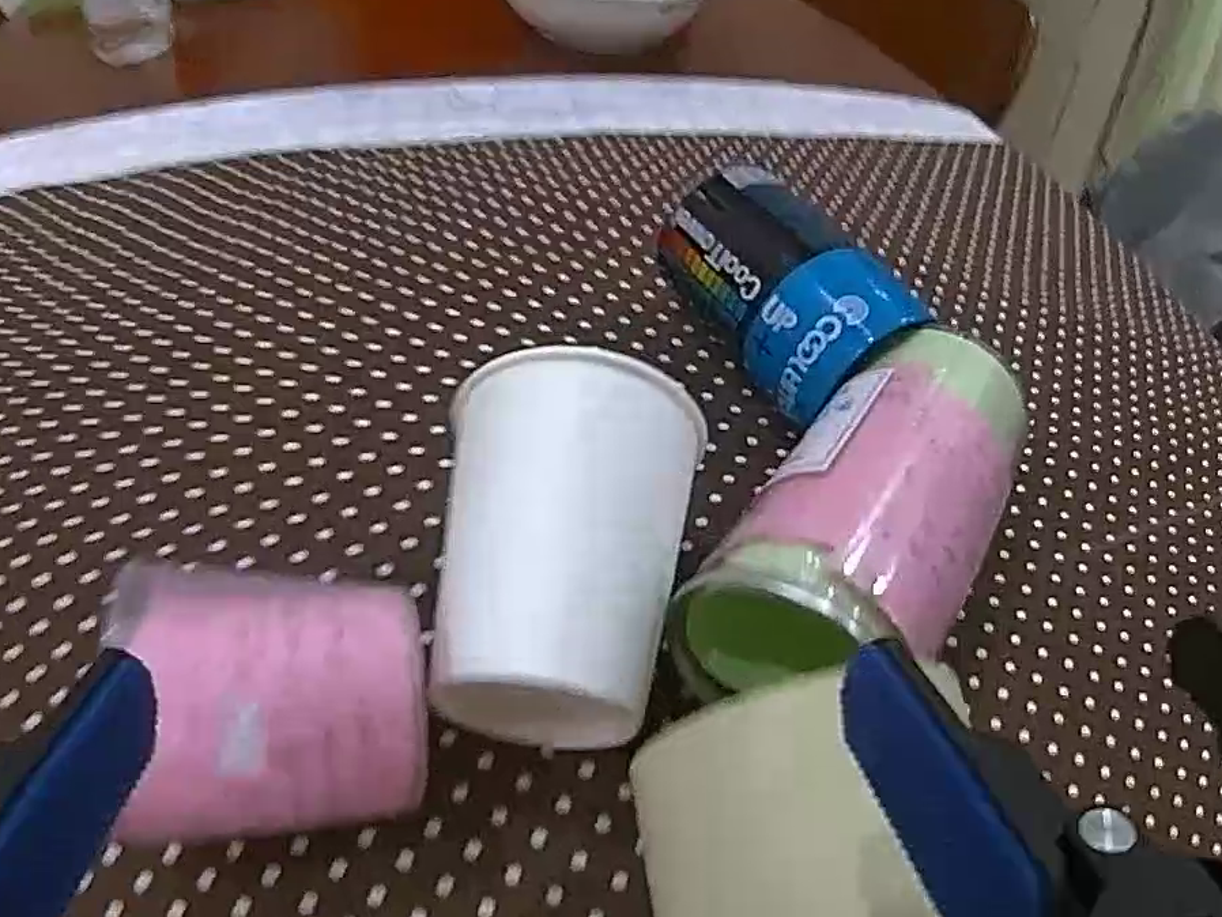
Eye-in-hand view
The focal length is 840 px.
Please estimate the real-world length of the white paper cup seen at (583, 448), taking its longest visible dimension. Use m. Answer in JSON. Answer: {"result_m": 0.10}
Would you mind estimating how wide the white paper cup seen at (583, 448) is? Use m. Answer in JSON. Answer: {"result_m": 0.06}
the depth at the pink cup seen at (287, 687)? Use m. Answer in JSON. Answer: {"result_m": 0.17}
depth of the white paper cup seen at (583, 448)
Use m. Answer in JSON. Answer: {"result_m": 0.21}
